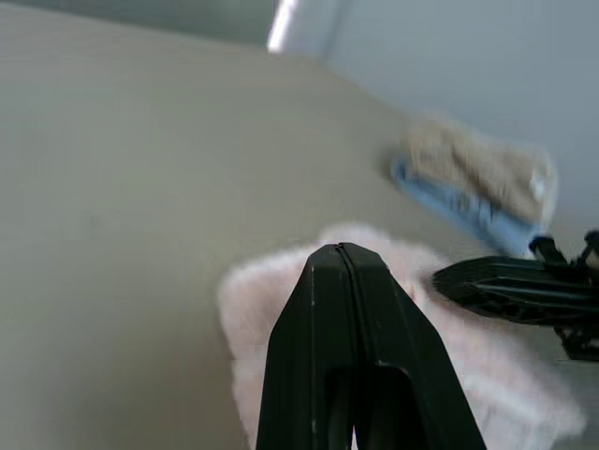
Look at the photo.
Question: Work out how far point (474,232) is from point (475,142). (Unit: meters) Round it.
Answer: 0.11

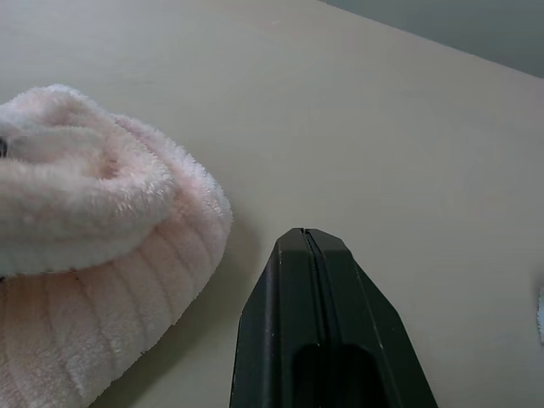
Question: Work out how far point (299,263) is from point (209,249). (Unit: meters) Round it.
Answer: 0.05

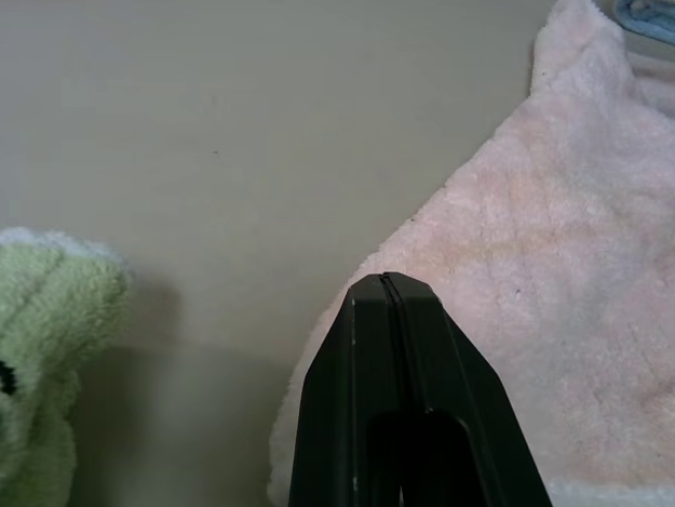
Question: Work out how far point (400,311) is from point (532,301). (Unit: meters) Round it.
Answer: 0.07

